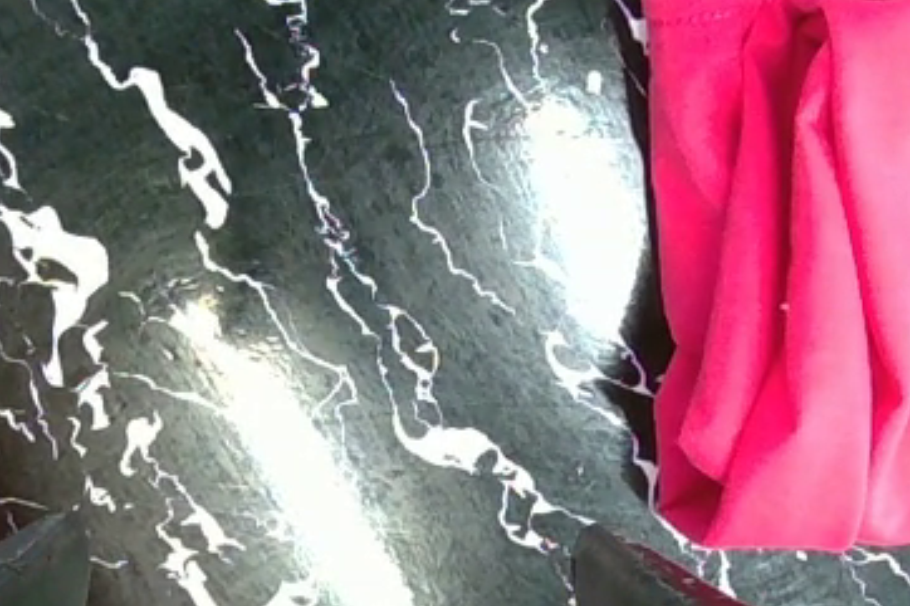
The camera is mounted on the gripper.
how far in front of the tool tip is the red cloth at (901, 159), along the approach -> Approx. 12.9 centimeters.
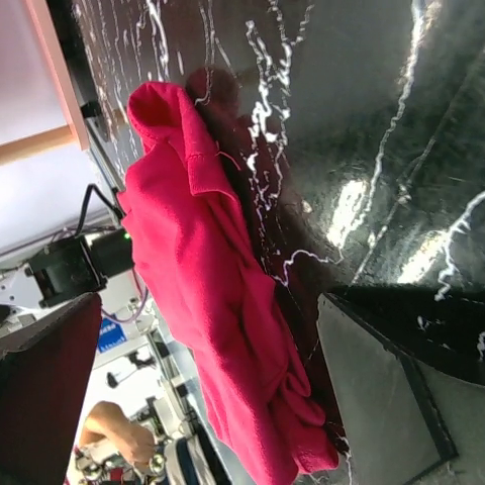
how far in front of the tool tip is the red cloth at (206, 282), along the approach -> Approx. 2.2 centimeters.
